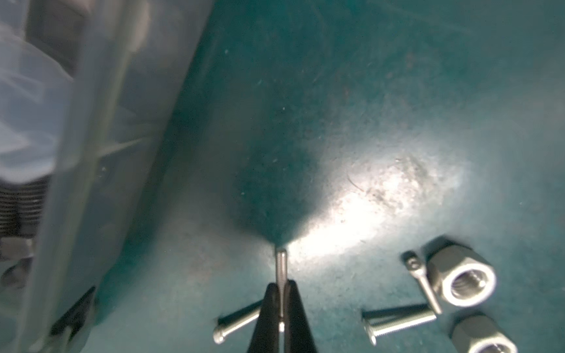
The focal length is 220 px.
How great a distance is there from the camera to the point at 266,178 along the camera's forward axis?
0.330 feet

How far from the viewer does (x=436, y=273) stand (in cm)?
10.8

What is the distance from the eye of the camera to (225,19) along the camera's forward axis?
0.081m

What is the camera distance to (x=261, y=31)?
82 mm

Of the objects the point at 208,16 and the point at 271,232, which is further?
the point at 271,232

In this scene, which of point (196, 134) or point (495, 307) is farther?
point (495, 307)

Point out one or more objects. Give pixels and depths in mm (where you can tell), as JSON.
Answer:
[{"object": "thin screw", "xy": [281, 264], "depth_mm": 108}, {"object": "mat", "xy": [341, 119], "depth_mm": 92}, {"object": "box", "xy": [88, 153]}]

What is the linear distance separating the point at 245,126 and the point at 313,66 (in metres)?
0.035

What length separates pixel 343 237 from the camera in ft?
0.359

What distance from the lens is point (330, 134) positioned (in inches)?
3.69

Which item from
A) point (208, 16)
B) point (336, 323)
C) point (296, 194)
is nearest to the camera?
point (208, 16)

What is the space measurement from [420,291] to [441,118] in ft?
0.279

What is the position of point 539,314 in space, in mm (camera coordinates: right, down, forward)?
(139, 70, 122)

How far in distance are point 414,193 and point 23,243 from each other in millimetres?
168

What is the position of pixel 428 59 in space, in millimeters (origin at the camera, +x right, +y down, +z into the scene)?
(56, -42, 84)

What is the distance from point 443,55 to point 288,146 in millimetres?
68

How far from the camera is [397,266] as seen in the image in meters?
0.114

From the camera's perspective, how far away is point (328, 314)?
0.125 m
